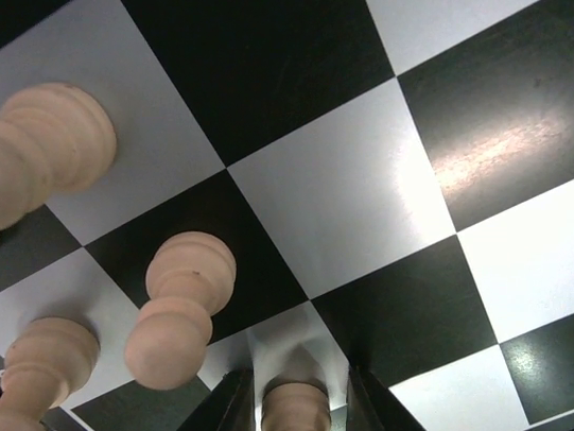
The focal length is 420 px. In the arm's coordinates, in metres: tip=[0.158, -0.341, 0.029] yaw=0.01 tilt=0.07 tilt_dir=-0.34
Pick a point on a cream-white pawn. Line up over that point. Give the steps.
Cream-white pawn: at (50, 361)
Going straight down, the gripper lands at: (302, 396)
Error right in the picture ≈ -0.049 m
Error up in the picture ≈ 0.019 m
Picture right, in the arm's axes = (cos(yaw), sin(yaw)) = (cos(0.01), sin(0.01)) = (1.000, 0.010)
Picture up, in the arm's axes = (-sin(yaw), cos(yaw)) = (-0.010, 1.000)
Move = error right × picture right + error up × picture up = -0.049 × (1.000, 0.010) + 0.019 × (-0.010, 1.000) = (-0.049, 0.019) m
Target = tip + move = (0.158, -0.341) + (-0.049, 0.019) = (0.109, -0.322) m
Distance to move = √((-0.049)² + 0.019²) = 0.053 m
Lined up to begin with (within 0.02 m)? 0.053 ≥ 0.02, so no
